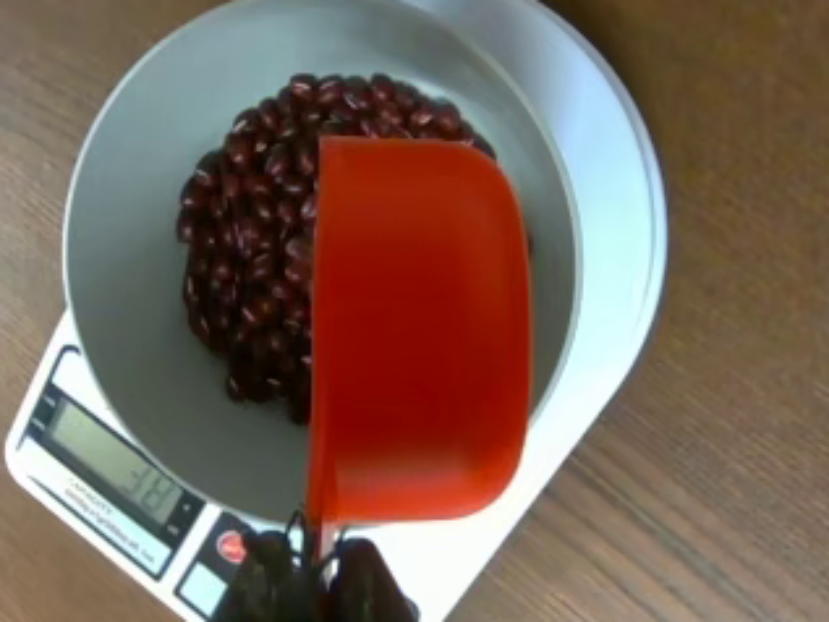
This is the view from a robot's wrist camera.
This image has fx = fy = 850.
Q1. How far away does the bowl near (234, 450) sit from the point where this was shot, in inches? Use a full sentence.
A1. The distance between the lens and the bowl near (234, 450) is 8.4 in.

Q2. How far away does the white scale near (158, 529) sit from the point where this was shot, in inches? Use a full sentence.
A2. The distance between the lens and the white scale near (158, 529) is 11.0 in.

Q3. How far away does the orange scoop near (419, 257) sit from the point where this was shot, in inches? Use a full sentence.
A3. The distance between the lens and the orange scoop near (419, 257) is 4.0 in.

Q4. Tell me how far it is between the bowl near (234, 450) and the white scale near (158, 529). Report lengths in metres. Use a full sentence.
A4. In the real scene, the bowl near (234, 450) and the white scale near (158, 529) are separated by 0.086 m, point to point.

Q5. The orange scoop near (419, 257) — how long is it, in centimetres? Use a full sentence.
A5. The actual length of the orange scoop near (419, 257) is close to 4.8 cm.

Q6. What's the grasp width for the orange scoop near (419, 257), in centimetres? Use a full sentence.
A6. Edge to edge, the orange scoop near (419, 257) spans 2.6 cm.

